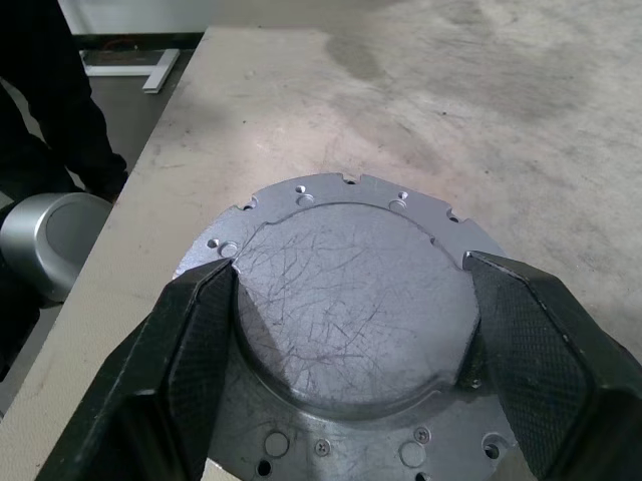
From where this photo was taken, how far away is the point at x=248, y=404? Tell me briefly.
About 3.3 in.
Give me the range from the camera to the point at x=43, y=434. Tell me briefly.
Close to 4.6 in.
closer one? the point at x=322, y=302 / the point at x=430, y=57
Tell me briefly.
I'd say the point at x=322, y=302.
